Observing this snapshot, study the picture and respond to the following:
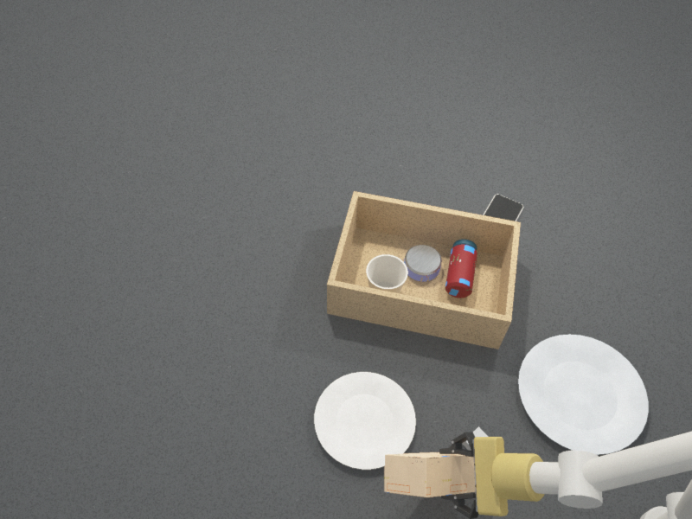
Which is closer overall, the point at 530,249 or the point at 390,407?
the point at 390,407

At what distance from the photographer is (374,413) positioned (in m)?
1.337

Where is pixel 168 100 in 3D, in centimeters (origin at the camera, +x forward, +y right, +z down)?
(184.7, -49.4, -44.1)

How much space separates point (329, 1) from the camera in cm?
212.9

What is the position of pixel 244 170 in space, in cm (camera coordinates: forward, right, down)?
(170.6, -26.1, -22.8)

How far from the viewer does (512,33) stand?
205.9 cm

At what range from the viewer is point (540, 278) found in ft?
5.046

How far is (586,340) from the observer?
1.427 m

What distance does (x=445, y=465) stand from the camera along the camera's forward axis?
1126mm

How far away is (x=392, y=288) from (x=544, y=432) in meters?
0.415

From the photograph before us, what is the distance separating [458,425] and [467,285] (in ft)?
0.994

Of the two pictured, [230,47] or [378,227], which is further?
[230,47]

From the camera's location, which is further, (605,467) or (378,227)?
(378,227)

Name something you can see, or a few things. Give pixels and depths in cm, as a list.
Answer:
- cup [387, 273]: 149.4 cm
- can [423, 263]: 150.8 cm

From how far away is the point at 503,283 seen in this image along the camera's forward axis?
4.781 ft

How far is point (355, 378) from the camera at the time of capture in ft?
4.487

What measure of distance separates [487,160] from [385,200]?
39.4 centimetres

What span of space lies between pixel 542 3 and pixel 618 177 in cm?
75.6
